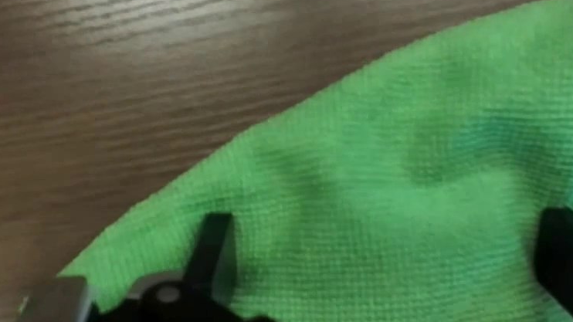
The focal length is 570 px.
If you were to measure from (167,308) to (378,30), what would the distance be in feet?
0.318

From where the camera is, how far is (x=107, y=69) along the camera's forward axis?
0.542 feet

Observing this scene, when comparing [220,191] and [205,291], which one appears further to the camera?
[220,191]

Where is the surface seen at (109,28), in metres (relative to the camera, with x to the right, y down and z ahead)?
(-0.051, -0.038, 0.164)

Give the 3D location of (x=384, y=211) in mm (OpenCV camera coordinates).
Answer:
(26, 14, 149)

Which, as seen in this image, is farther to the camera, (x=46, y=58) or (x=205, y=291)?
(x=46, y=58)

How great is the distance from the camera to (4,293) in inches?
6.74

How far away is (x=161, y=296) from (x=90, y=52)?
0.086 metres

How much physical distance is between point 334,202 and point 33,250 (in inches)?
3.62

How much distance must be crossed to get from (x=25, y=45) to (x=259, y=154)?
76 millimetres

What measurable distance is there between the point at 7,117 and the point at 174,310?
95mm

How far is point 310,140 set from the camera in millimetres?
151

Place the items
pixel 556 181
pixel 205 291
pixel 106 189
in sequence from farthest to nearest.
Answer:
pixel 106 189
pixel 556 181
pixel 205 291

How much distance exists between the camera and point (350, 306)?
149 mm

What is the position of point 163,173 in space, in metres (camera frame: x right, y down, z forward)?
(-0.036, 0.004, 0.167)

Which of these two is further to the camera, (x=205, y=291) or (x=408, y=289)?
(x=408, y=289)

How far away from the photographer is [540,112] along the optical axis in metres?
0.141

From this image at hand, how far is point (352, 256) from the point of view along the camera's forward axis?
0.149 m

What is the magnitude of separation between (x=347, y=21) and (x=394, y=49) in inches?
0.62

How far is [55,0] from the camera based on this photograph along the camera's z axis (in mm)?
165

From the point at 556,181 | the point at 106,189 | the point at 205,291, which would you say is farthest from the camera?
the point at 106,189

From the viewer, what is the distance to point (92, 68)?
16.5 cm

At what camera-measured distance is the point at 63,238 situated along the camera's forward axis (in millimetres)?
169
